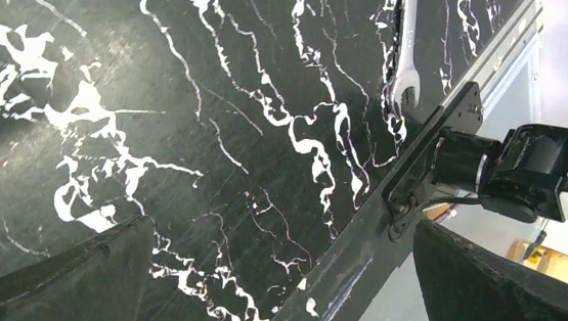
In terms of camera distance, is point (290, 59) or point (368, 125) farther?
point (368, 125)

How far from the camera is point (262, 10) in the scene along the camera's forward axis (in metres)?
0.29

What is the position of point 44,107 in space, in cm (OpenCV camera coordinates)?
(-11.7, -2.6, 21.8)

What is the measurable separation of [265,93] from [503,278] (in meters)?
0.24

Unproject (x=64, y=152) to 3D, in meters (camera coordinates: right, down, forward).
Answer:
(-0.113, -0.004, 0.229)

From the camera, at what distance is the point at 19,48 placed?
0.20 m

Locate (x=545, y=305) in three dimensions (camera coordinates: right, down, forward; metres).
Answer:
(0.045, 0.025, 0.074)

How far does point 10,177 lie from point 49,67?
0.185 feet

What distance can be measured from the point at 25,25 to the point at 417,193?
39.3 cm

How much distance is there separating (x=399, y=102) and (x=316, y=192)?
124 millimetres

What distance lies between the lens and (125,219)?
262mm

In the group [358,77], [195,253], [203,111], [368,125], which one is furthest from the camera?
[368,125]

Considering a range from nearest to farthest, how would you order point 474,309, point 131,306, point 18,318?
point 18,318
point 474,309
point 131,306

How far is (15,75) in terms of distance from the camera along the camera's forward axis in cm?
20.6

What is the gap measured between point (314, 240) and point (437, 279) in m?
0.27

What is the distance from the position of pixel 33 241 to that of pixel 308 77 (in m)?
0.21

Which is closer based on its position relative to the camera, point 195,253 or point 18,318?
point 18,318

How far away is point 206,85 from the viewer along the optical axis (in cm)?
27.8

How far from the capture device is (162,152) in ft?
0.88

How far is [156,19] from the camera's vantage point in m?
0.25

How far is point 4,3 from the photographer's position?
19.7cm

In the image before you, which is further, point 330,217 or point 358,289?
point 358,289

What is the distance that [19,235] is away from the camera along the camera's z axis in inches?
8.77
